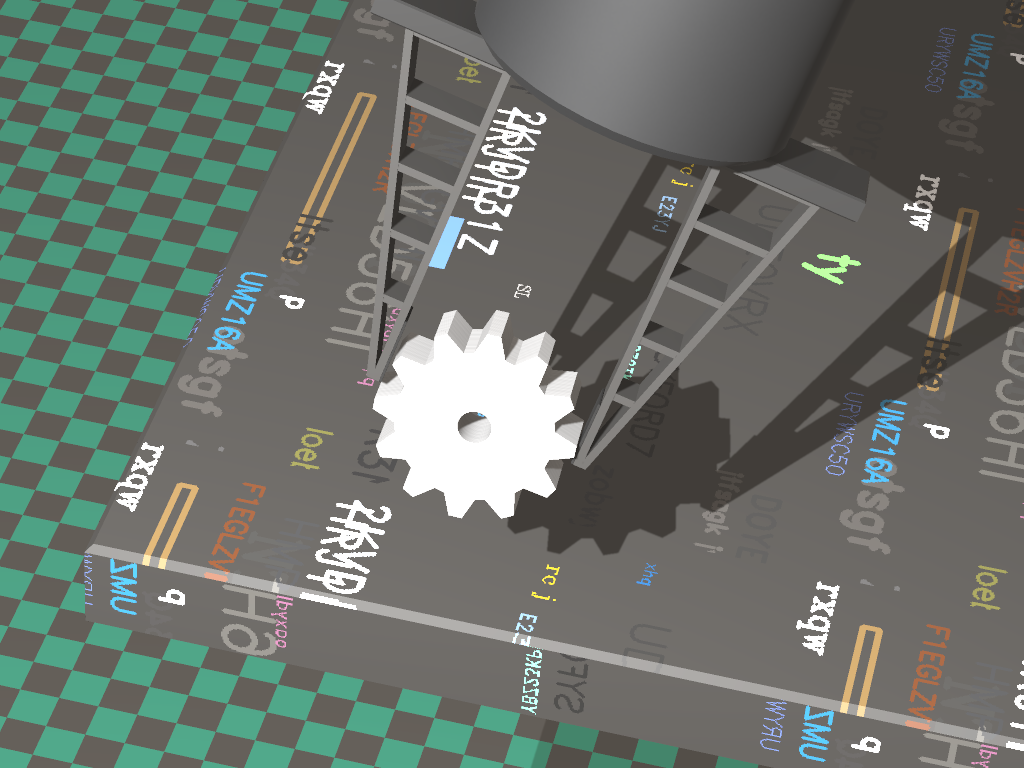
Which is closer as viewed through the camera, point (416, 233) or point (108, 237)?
point (416, 233)

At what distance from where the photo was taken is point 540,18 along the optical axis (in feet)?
2.777

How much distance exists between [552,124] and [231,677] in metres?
1.182

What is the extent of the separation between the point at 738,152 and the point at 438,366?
0.103m

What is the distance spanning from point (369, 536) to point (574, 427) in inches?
4.75

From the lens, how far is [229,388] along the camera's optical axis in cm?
107.1

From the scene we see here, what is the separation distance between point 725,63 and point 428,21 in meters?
0.077

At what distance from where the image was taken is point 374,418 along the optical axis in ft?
3.495

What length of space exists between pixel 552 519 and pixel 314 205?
0.155m

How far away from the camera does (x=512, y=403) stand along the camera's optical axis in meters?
0.915

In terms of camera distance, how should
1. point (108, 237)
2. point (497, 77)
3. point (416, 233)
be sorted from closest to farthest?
1. point (416, 233)
2. point (497, 77)
3. point (108, 237)

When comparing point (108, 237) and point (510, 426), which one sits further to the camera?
point (108, 237)

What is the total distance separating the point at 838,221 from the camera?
1149 mm

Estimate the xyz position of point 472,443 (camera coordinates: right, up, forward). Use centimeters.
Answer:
(-1.0, -1.5, 92.1)

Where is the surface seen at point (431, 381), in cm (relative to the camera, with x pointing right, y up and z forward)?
(-2.0, 0.1, 91.6)

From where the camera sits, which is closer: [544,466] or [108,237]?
[544,466]

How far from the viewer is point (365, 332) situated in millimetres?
1094

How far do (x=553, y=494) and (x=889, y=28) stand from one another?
0.263m

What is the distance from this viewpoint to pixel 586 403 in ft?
3.531

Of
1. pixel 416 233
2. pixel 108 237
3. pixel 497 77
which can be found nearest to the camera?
pixel 416 233

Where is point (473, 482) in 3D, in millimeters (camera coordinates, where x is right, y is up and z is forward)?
(-10, -25, 926)

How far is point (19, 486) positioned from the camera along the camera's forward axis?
2.435 metres

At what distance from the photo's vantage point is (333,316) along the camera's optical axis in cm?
109.9
